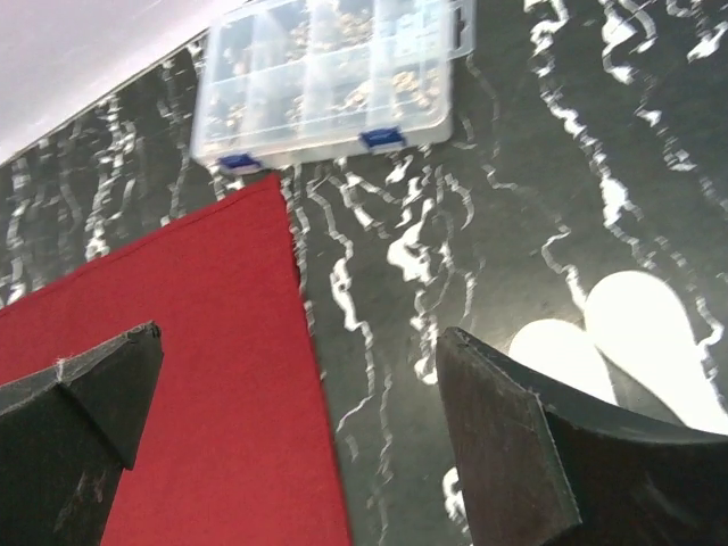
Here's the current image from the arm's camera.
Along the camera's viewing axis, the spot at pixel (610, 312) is 27 centimeters out.
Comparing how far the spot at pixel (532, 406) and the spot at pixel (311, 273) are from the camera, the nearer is the spot at pixel (532, 406).
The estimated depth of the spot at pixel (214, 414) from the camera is 37 centimeters.
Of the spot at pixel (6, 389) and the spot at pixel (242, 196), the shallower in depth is the spot at pixel (6, 389).
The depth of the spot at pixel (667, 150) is 29 centimeters.
